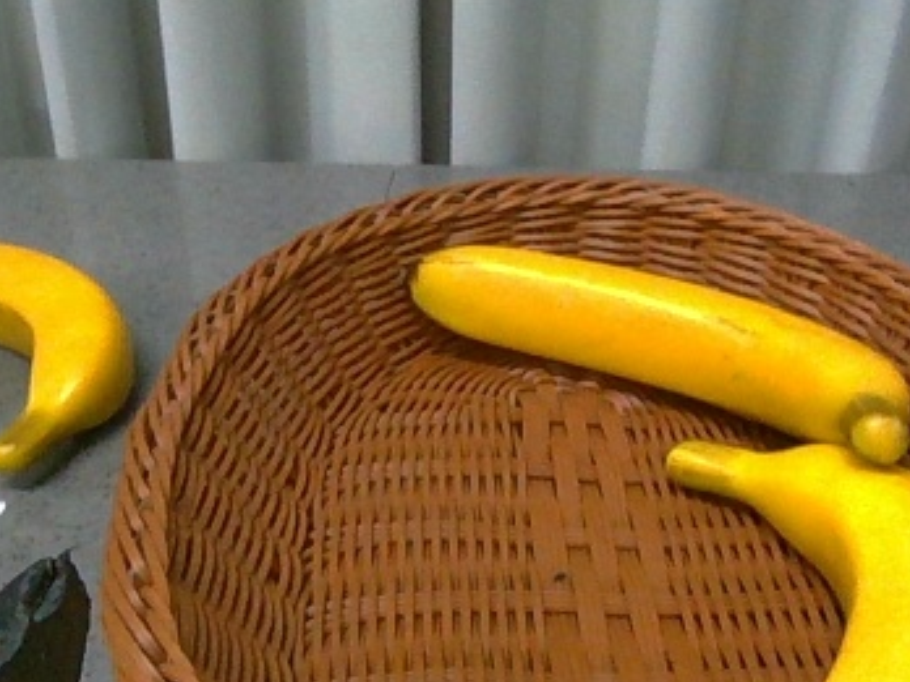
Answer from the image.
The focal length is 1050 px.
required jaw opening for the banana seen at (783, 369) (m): 0.04
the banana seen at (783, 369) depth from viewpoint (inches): 14
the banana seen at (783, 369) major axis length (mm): 178
